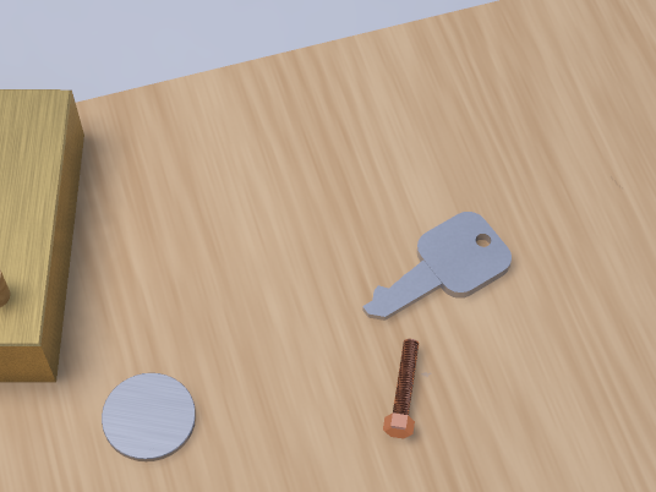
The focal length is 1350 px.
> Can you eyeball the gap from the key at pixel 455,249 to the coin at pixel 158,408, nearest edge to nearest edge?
1.9 inches.
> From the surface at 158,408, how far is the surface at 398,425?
2.3 inches.
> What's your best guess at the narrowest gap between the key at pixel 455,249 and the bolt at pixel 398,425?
0.3 inches.
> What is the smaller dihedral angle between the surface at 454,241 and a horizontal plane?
0 deg.
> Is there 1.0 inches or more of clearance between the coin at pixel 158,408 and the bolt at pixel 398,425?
Yes.
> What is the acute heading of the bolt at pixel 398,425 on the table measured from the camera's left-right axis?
81 deg.
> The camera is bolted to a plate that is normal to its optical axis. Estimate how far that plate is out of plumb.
59 deg.
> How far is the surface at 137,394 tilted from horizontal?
0 deg.
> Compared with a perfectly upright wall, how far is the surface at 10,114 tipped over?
90 deg.
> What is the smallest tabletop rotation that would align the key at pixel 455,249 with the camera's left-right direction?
33 deg.
